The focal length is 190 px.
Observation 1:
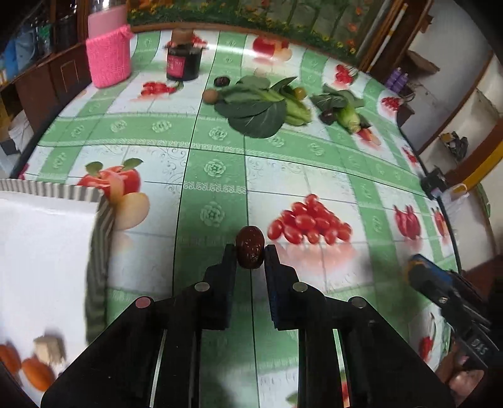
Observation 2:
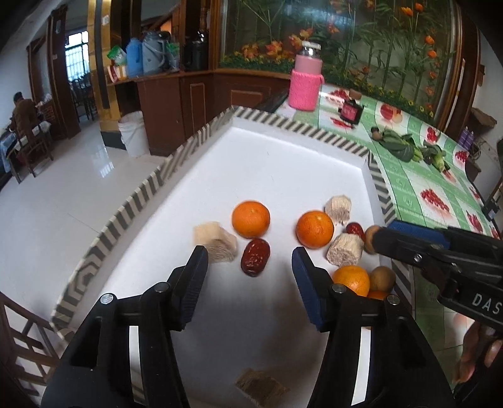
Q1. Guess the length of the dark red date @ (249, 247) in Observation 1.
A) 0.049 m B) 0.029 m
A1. B

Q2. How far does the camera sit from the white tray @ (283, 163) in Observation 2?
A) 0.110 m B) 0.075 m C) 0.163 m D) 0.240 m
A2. D

